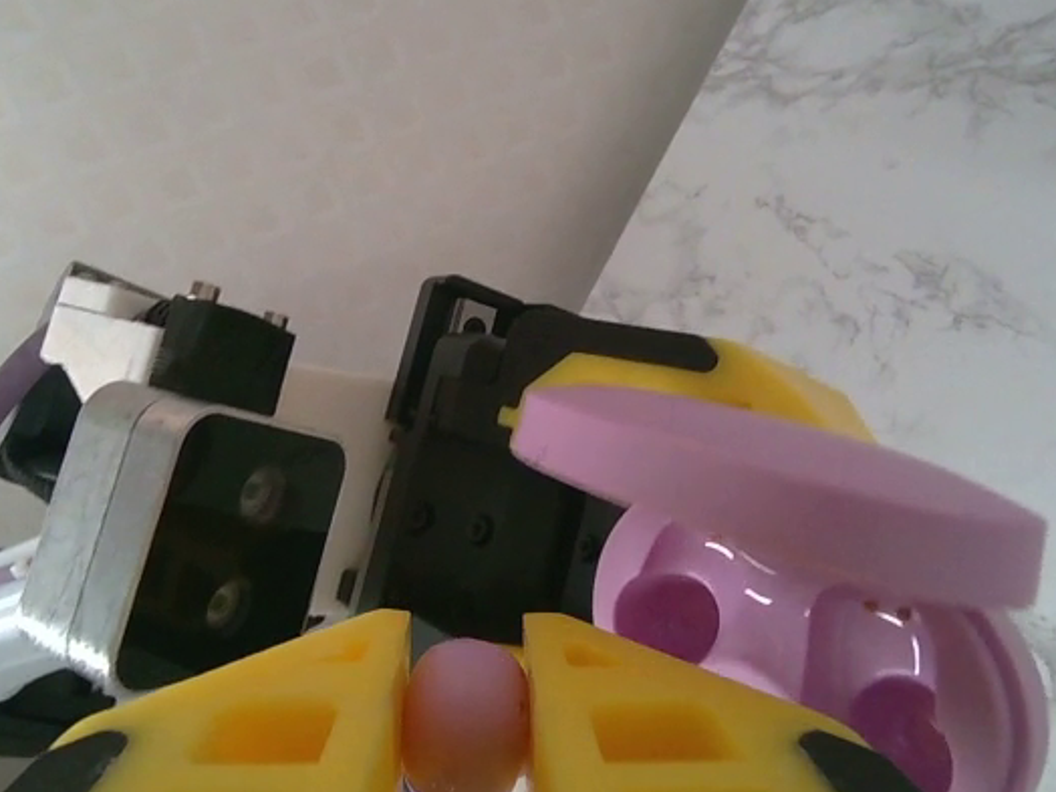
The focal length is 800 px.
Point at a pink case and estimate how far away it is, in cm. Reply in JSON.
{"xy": [805, 561], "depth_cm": 7.0}
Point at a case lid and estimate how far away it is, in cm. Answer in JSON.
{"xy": [853, 510], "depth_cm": 6.9}
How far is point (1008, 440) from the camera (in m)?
0.41
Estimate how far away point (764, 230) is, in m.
0.60
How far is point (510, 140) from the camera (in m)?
0.75
